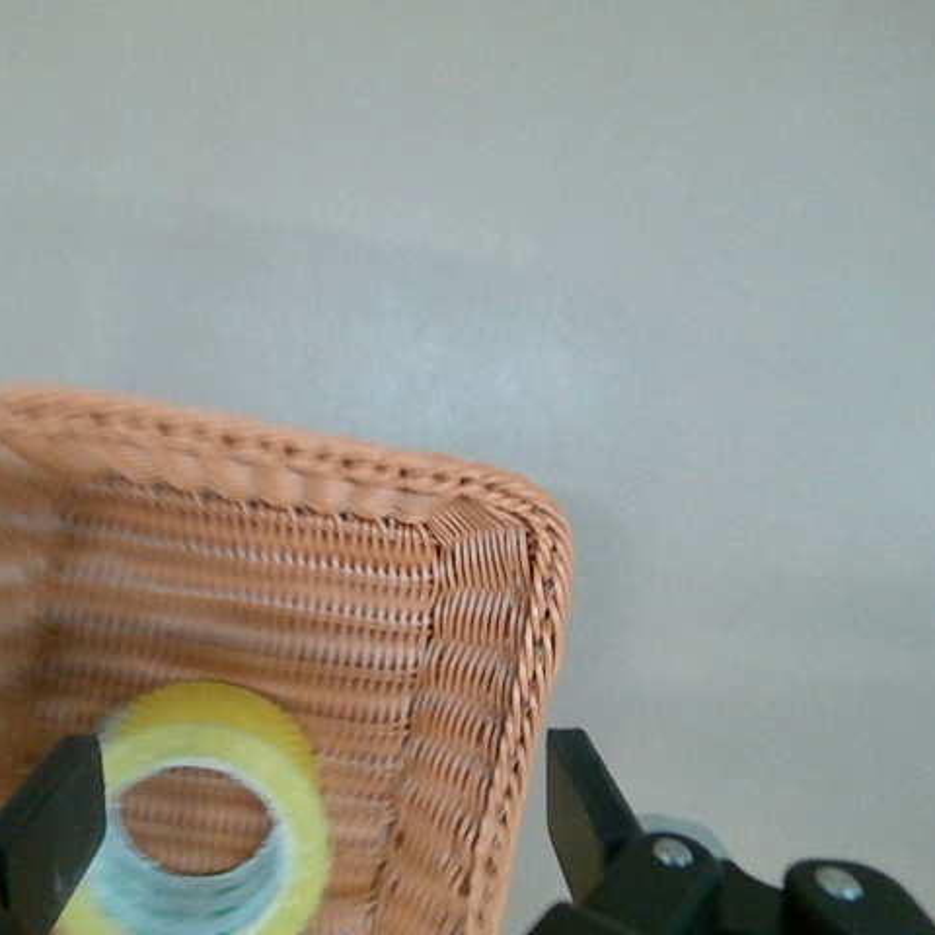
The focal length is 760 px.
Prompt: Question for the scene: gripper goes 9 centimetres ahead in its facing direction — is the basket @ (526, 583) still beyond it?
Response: yes

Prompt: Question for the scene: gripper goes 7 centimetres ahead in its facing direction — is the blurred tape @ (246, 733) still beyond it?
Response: yes

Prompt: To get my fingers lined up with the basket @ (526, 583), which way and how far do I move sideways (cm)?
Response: right by 7.3 centimetres

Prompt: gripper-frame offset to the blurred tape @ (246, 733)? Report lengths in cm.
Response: left by 4.0 centimetres, then down by 6.3 centimetres, then forward by 13.7 centimetres

